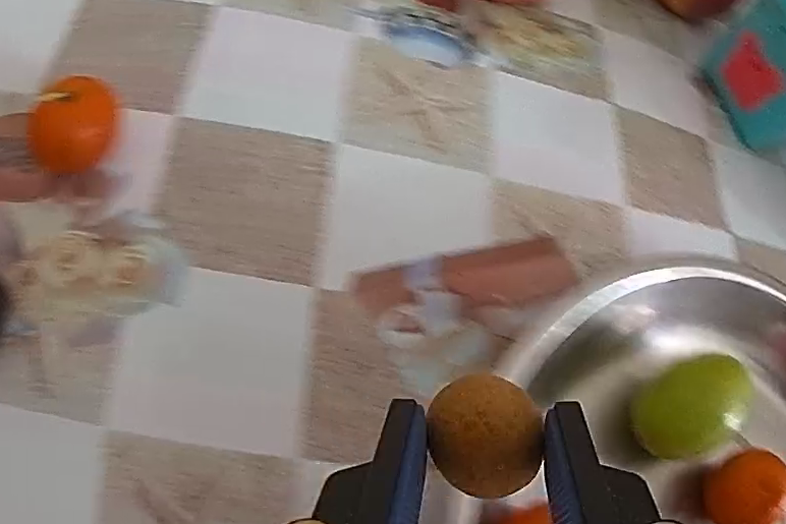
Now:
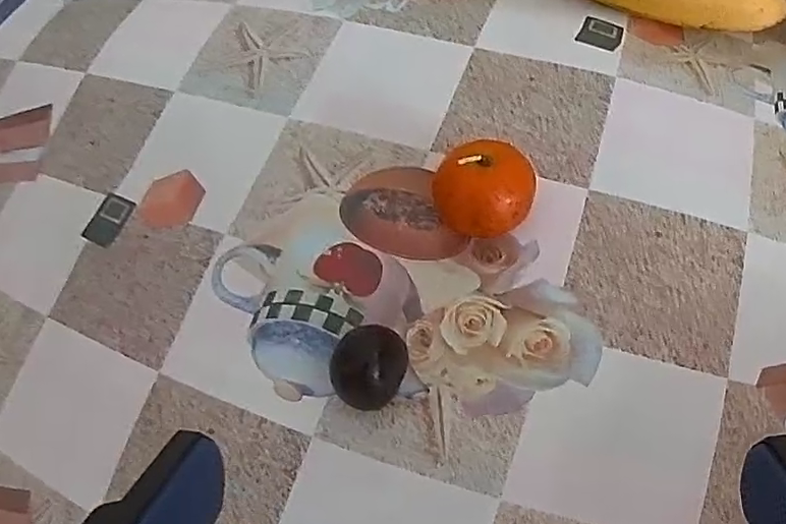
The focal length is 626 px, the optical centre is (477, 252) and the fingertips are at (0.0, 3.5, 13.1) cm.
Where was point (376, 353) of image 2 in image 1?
out of view
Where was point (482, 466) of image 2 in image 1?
[85, 396]
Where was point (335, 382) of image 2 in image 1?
out of view
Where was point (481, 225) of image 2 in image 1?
[67, 160]
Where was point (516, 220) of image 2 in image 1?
[101, 152]
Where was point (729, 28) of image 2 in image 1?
out of view
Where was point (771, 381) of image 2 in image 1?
[365, 287]
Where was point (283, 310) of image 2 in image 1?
out of view
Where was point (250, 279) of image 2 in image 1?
out of view
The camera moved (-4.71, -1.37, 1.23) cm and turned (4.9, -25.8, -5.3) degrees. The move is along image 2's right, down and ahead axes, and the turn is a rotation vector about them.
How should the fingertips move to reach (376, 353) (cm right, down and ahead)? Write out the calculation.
Match in image 1: out of view, so can't triangulate
Depth by eye ≈ 18.8 cm
Right of the camera = (x - centre x) × depth / focal length = (376 - 477) × 18.8 / 626 = -3.0 cm
Down from the camera = (y - centre y) × depth / focal length = (353 - 252) × 18.8 / 626 = 3.0 cm
From the fingertips = (right, down, depth) - fingertips = (-3.0, 3.0, 18.8) - (0.0, 3.5, 13.1) = (-3.0, -0.5, 5.7) cm
Between the fingers? no
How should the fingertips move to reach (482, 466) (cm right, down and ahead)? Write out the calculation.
Match in image 1: (85, 396)
Lens distortion: too large to triangulate
Depth by eye ≈ 19.3 cm
Right of the camera ≈ 0.2 cm
Down from the camera ≈ 6.9 cm
From the fingertips = (right, down, depth) - fingertips = (0.2, 6.9, 19.3) - (0.0, 3.5, 13.1) = (0.2, 3.4, 6.2) cm
Between the fingers? no
